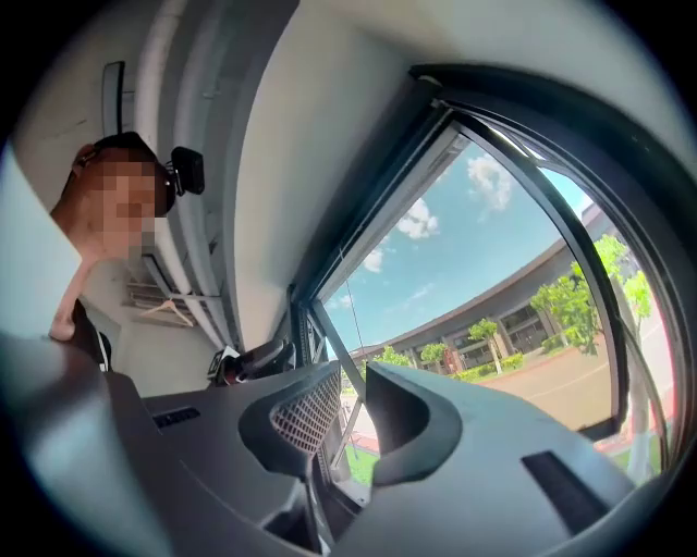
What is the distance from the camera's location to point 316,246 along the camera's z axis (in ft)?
1.779

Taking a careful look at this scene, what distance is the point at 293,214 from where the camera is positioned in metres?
0.417

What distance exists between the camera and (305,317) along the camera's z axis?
639mm

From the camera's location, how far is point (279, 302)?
2.771ft

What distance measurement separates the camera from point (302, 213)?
1.384 ft

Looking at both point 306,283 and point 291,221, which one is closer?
point 291,221

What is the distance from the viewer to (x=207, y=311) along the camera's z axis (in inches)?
46.47

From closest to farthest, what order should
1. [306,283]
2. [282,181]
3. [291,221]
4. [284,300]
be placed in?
[282,181] → [291,221] → [306,283] → [284,300]

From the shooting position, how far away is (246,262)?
52.4cm

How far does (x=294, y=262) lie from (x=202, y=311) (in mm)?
1304

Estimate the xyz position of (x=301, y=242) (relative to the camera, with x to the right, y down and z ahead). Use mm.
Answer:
(-163, -128, 512)

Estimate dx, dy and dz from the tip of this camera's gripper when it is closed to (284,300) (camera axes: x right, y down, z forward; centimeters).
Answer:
(-35.1, 5.2, 73.5)

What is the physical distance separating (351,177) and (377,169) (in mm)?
66

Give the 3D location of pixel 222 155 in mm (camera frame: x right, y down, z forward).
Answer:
(-421, -414, 373)

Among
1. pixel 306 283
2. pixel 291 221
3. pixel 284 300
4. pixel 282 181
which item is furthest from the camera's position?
pixel 284 300

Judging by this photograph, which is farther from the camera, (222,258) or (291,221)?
(222,258)

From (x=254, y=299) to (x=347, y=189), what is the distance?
0.689 metres

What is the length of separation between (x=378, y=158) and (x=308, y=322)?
0.596 meters

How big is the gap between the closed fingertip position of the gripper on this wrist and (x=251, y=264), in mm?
573

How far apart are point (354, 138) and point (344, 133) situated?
24 millimetres

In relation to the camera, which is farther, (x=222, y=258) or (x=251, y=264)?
(x=222, y=258)

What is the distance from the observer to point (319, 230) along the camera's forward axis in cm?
48.6

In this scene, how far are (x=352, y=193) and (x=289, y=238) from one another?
0.237 meters

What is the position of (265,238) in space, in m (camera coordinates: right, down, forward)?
(-0.264, -0.130, 0.460)

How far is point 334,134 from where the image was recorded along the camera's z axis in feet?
0.882
